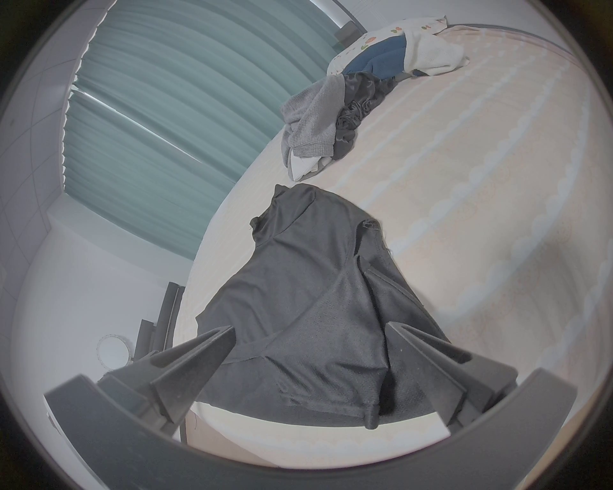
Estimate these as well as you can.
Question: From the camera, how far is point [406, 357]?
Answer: 6.4cm

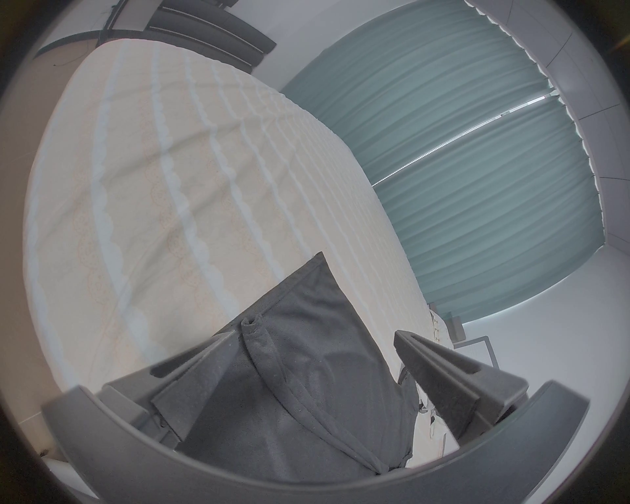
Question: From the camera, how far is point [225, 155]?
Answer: 21.0cm

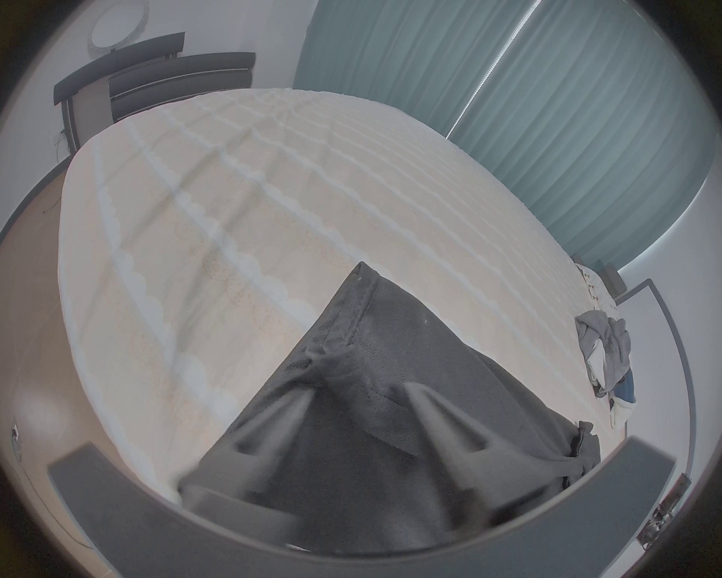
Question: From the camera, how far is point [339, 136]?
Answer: 32.0cm

